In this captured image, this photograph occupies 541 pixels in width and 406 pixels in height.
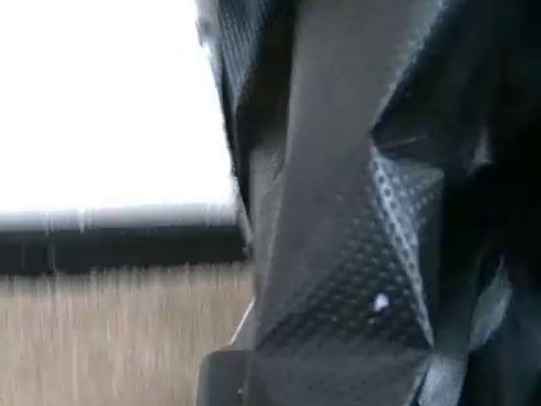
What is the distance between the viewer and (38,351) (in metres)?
0.493

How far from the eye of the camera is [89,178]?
0.512m

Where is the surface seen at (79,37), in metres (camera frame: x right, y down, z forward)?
(-0.135, -0.087, 0.442)

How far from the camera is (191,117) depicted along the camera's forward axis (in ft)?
1.652

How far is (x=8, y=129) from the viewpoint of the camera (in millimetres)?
468

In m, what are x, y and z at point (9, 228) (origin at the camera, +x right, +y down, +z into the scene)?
(-0.220, 0.016, 0.513)

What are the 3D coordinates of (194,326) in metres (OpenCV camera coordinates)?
(-0.068, 0.083, 0.543)

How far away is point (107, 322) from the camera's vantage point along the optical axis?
1.717ft

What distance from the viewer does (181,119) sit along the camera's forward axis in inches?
19.71

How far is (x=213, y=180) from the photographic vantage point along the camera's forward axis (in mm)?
543

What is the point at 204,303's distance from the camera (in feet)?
1.828

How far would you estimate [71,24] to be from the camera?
43.6 cm
